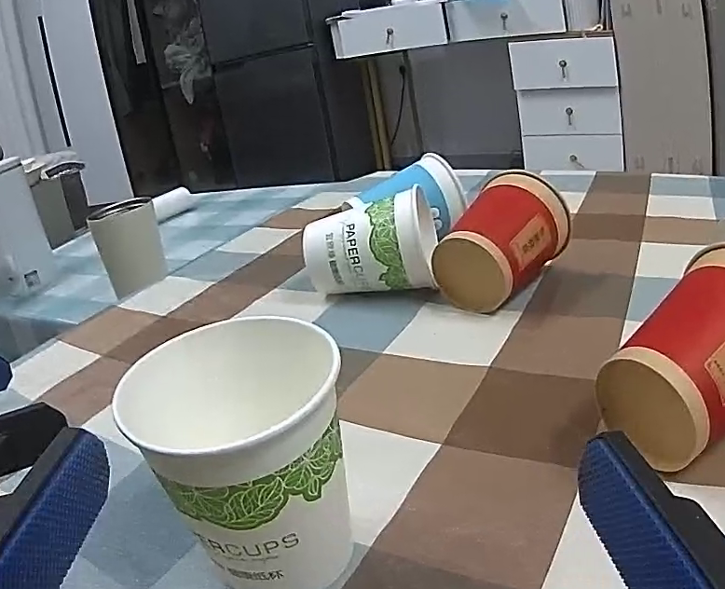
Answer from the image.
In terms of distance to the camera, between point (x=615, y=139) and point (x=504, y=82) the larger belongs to point (x=504, y=82).
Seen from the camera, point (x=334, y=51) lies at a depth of 2.2 metres.
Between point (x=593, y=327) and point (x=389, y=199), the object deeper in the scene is point (x=389, y=199).
